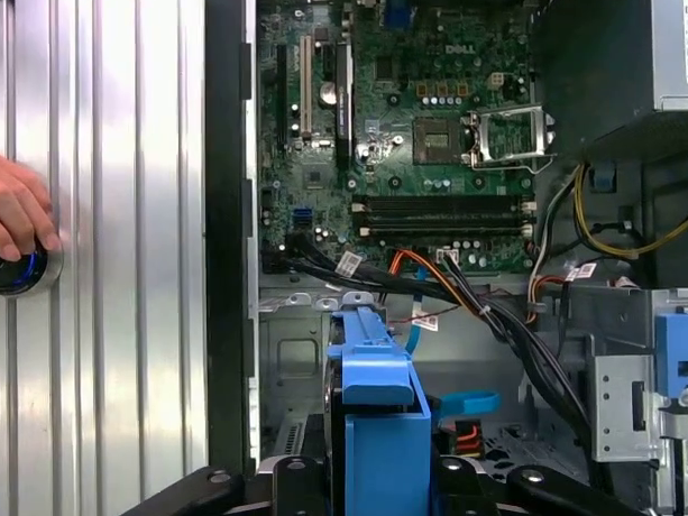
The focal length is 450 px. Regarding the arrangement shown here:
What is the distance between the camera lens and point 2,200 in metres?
0.36

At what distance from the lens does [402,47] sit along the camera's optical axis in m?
0.41

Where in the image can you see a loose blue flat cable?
(469,404)

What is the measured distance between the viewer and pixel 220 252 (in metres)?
0.24

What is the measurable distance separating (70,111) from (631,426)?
20.11 inches

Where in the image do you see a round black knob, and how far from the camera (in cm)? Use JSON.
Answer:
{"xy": [15, 272], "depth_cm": 37.2}

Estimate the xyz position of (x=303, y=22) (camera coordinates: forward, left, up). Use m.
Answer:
(0.406, 0.037, 0.215)

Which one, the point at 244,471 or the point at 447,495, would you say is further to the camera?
the point at 244,471

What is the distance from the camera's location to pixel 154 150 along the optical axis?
1.369 feet

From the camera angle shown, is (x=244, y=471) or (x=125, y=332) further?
(x=125, y=332)

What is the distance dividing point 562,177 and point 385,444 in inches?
15.16

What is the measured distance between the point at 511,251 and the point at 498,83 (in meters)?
0.15

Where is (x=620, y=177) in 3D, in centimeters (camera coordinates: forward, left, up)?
(42.0, -26.0, 7.5)

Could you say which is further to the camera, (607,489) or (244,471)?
(607,489)

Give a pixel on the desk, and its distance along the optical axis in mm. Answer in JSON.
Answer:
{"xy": [128, 214], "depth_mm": 415}

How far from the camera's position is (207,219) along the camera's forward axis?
0.781 feet

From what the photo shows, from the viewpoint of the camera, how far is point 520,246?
0.41 meters

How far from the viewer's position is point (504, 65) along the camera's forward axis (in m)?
0.41

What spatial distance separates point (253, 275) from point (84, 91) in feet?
1.01

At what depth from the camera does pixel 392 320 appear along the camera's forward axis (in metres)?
0.41
